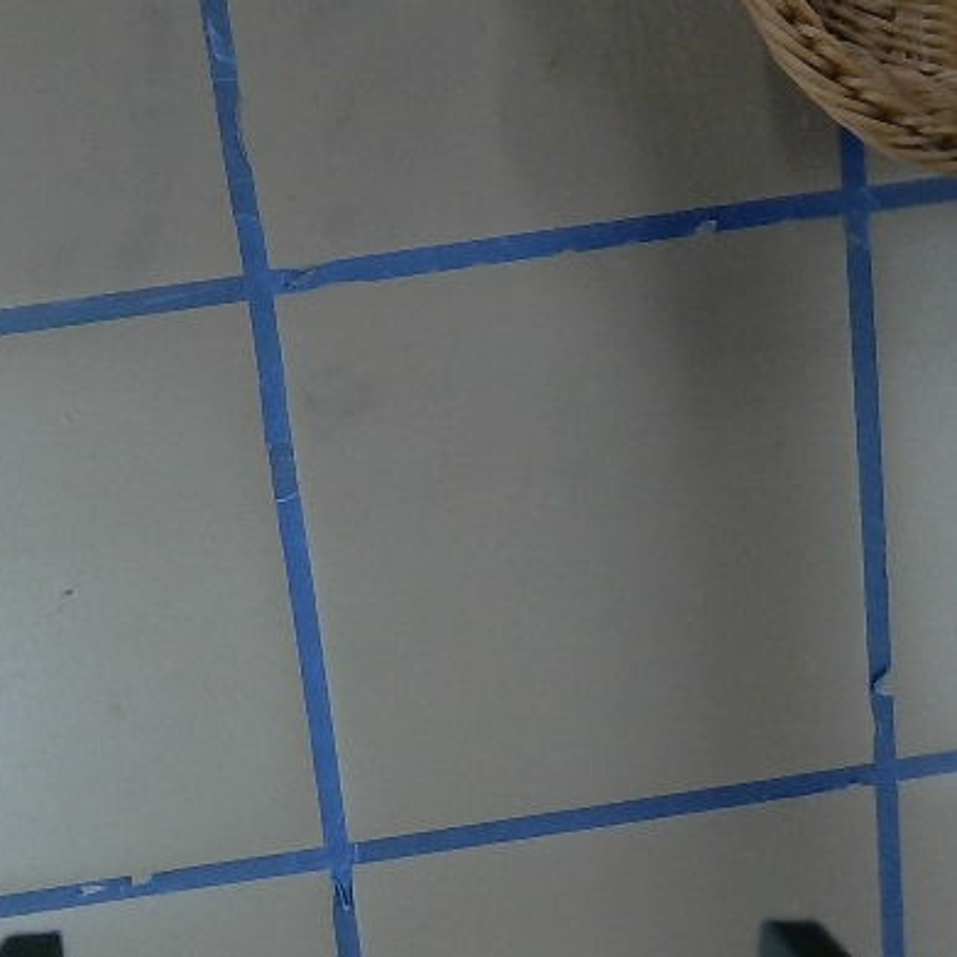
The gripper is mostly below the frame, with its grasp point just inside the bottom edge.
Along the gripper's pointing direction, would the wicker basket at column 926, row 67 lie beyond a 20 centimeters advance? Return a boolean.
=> True
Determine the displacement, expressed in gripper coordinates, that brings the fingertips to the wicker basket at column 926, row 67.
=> In the end effector's own frame, reaching the wicker basket at column 926, row 67 takes a move of 213 millimeters to the right, 205 millimeters up and 288 millimeters forward.
